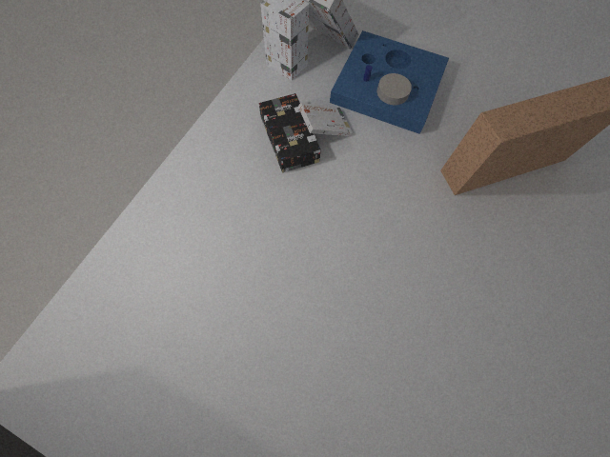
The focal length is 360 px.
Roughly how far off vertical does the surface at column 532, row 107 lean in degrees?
Approx. 90°
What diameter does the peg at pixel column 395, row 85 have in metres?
Approx. 0.05 metres
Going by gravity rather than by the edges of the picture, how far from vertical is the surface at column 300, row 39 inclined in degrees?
Approx. 0°
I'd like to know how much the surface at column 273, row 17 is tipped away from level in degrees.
Approx. 90°
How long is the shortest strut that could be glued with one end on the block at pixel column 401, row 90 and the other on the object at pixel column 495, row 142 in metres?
Approx. 0.08 metres
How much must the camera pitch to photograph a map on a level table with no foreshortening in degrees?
Approx. 23°
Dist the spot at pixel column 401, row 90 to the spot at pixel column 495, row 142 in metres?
Approx. 0.20 metres
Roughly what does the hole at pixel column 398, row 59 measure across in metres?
Approx. 0.05 metres
